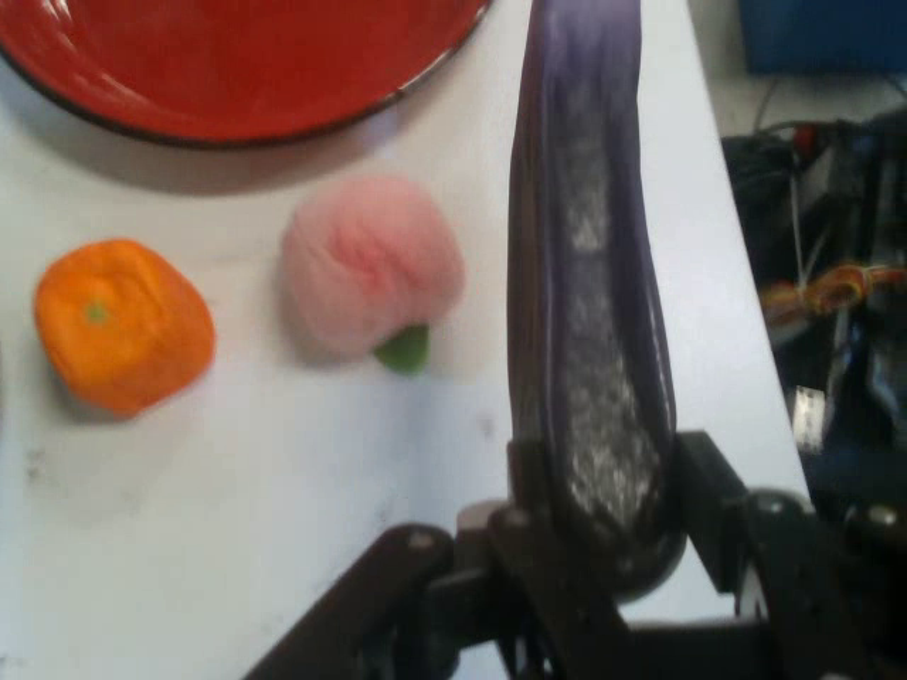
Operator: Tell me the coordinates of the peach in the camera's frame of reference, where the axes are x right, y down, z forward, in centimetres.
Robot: -3.0, -2.2, 30.6
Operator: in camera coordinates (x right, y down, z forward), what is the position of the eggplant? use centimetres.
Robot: 2.7, -0.5, 18.4
